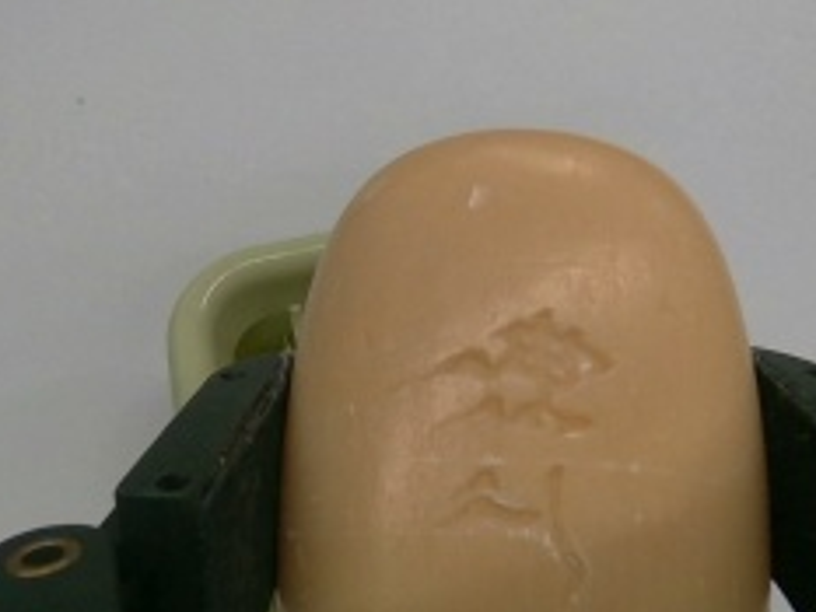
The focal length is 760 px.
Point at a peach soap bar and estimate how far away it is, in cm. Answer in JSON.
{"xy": [523, 550], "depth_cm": 6.8}
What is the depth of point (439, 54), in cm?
23.0
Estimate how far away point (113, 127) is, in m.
0.209
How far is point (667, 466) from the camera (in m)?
0.071
